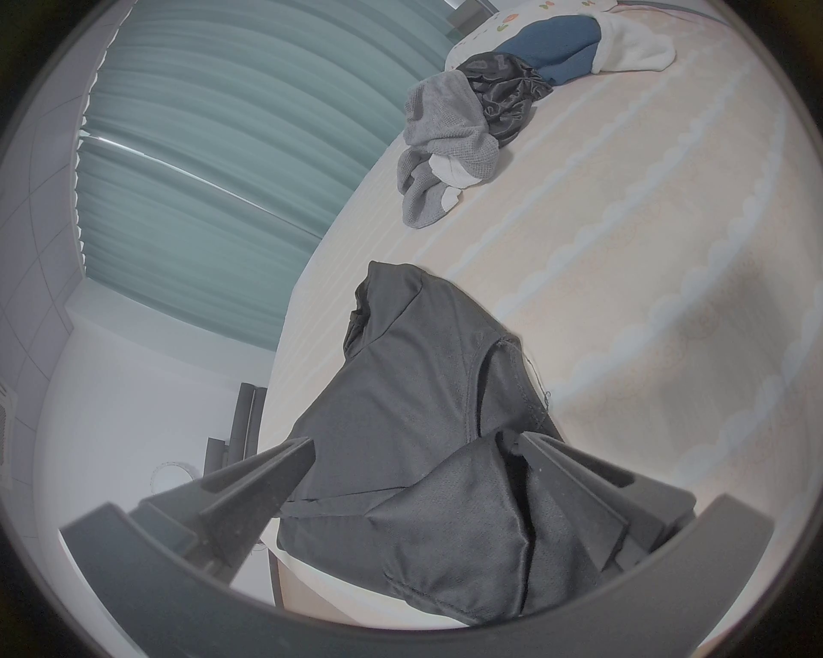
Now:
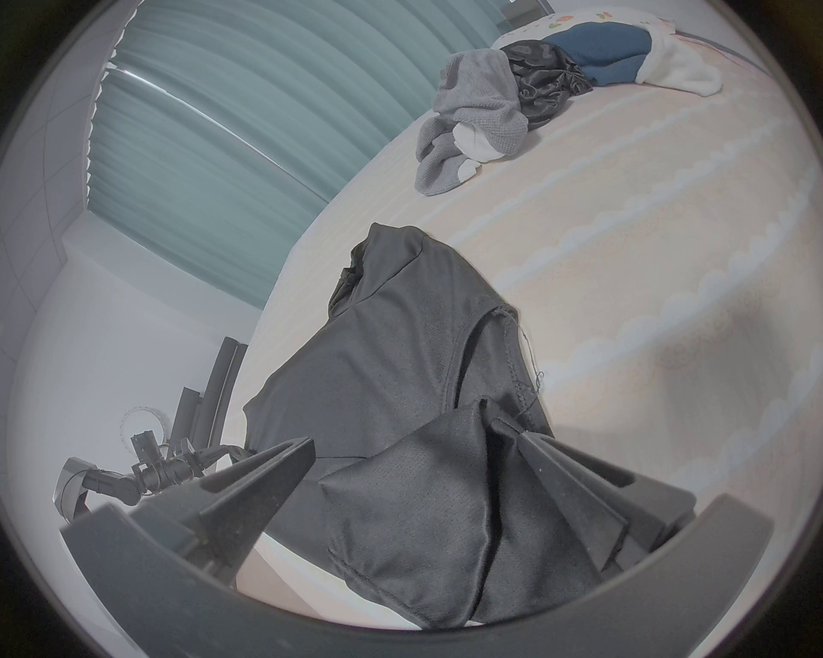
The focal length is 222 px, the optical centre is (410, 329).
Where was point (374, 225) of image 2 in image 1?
[372, 263]
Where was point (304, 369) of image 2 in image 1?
[331, 410]
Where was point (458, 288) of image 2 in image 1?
[462, 323]
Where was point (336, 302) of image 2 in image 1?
[350, 343]
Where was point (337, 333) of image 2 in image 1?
[357, 374]
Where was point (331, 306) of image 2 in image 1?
[345, 347]
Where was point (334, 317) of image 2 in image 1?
[350, 358]
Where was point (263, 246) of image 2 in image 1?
[265, 290]
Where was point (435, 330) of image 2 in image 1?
[448, 363]
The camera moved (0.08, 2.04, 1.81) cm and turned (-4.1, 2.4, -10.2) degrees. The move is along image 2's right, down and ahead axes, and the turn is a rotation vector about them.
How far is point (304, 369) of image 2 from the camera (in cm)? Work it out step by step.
Match in image 1: (331, 410)
Lens distortion: small
Without the rotation = (331, 410) rotated by (4.1, -2.4, 10.2) degrees = (310, 378)
Disparity in y = 378 − 369 = 9 px, too small to triangulate
Depth ≈ 31.5 cm
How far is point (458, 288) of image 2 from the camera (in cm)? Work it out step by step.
Match in image 1: (462, 323)
Lens distortion: small
Without the rotation = (462, 323) rotated by (4.1, -2.4, 10.2) degrees = (454, 316)
Disparity in y = 316 − 288 = 28 px
Pixels from centre = 316 − 329 = -13 px
Depth = (focal length × move down − pixels from centre × move ahead) / disparity = (222 × 2.04 − (-13) × 1.81) / 28 = (452.88 − (-23.53)) / 28 = 476.41 / 28 = 17.0 cm
